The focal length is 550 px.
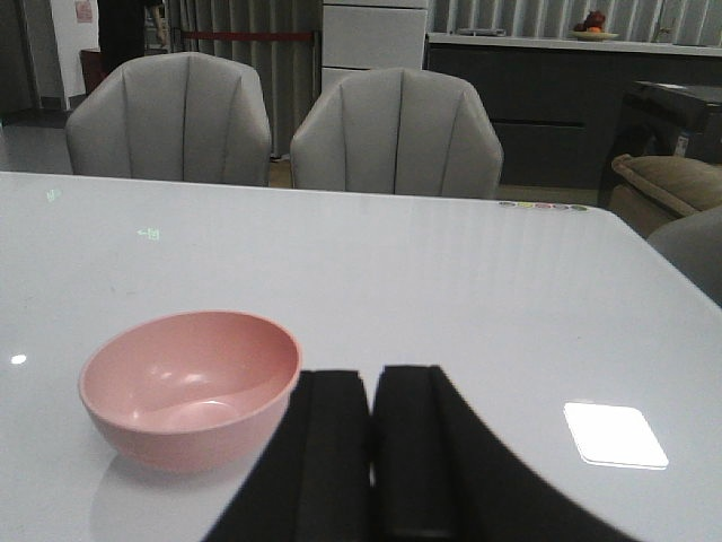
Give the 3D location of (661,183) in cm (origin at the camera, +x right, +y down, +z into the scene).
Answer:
(75.8, -18.5, 139.8)

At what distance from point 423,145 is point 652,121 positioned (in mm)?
953

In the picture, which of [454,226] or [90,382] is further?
[454,226]

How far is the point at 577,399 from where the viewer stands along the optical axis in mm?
431

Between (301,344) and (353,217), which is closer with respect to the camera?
(301,344)

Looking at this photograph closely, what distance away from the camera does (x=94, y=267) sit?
610 millimetres

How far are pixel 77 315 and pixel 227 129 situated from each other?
89.6 centimetres

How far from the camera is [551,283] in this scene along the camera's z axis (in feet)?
2.031

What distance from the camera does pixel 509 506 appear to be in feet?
0.233

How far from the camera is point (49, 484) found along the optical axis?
0.331 meters

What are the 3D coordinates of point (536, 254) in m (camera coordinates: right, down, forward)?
(0.224, -0.004, 0.698)

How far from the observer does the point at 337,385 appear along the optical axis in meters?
0.103

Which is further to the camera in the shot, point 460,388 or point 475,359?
point 475,359

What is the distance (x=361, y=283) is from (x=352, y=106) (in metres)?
0.791

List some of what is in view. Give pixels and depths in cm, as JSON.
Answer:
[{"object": "pink bowl", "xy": [186, 388], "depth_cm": 39.2}]

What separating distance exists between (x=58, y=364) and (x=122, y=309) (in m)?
0.092

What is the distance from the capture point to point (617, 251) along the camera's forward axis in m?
0.721

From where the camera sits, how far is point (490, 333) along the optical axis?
20.30 inches
